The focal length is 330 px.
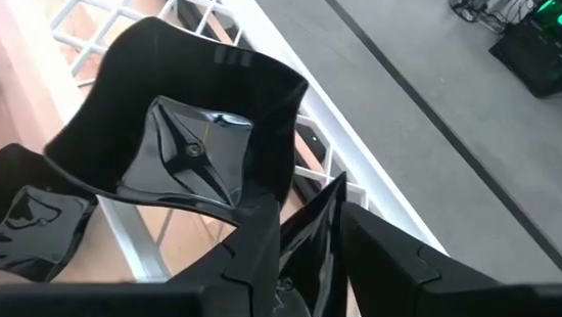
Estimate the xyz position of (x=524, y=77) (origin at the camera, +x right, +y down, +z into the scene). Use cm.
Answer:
(150.9, -50.3, 204.4)

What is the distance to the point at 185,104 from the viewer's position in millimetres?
151

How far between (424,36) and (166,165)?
2.284 meters

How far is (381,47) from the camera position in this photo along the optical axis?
1863mm

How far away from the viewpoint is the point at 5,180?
0.243m

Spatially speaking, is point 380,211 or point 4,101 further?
point 4,101

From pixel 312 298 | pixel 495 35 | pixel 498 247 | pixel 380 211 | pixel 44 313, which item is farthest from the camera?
pixel 495 35

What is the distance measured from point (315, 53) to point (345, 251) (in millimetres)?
1707

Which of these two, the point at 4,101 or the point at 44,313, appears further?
the point at 4,101

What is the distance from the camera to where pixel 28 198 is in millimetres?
247

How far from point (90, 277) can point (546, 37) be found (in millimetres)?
2500

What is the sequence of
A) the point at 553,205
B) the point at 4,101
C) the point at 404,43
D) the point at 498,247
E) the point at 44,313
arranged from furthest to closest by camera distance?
the point at 404,43 → the point at 553,205 → the point at 498,247 → the point at 4,101 → the point at 44,313

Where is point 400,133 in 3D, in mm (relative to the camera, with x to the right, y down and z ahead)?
(571, -120, 1590)

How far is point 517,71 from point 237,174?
98.81 inches

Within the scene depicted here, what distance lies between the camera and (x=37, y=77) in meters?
0.317

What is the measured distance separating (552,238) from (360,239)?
77.24 inches

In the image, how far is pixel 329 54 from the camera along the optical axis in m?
1.726

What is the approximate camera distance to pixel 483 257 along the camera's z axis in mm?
1381

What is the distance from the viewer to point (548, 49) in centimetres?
191.7

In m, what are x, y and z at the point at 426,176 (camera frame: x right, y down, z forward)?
(0.661, 0.081, 1.503)

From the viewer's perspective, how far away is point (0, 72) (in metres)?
0.307

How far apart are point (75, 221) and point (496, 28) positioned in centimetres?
285.2

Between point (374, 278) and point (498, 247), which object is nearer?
point (374, 278)
